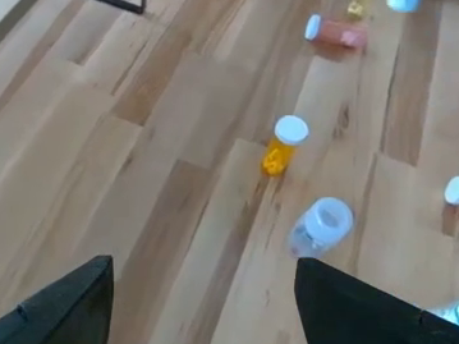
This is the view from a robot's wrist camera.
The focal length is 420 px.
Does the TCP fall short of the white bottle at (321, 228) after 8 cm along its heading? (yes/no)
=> yes
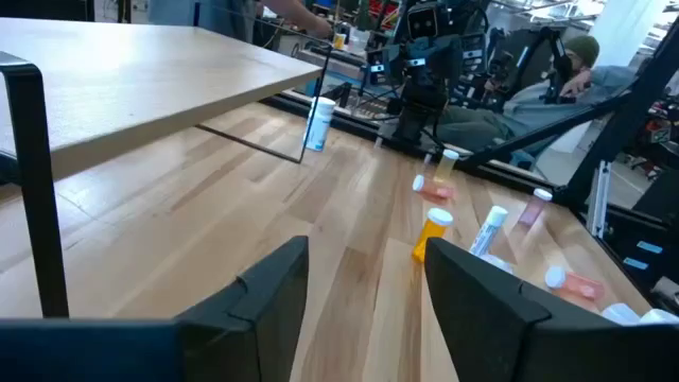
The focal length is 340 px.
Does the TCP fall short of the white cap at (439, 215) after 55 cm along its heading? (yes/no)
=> no
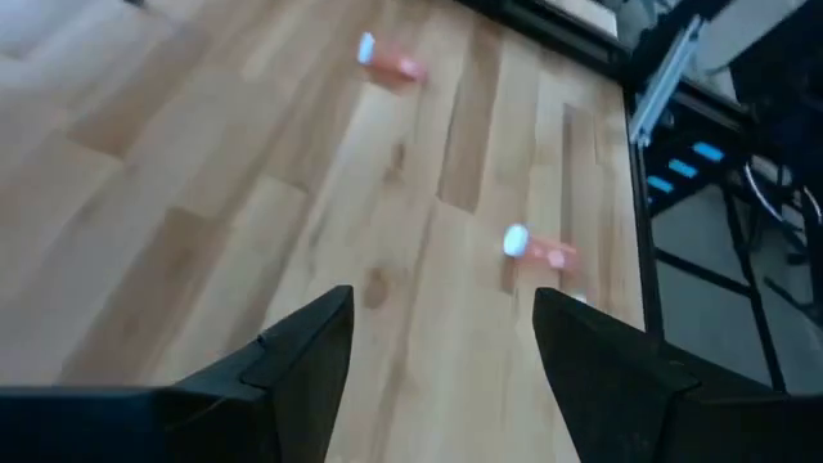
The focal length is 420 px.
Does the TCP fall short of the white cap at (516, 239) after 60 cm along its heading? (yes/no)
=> no
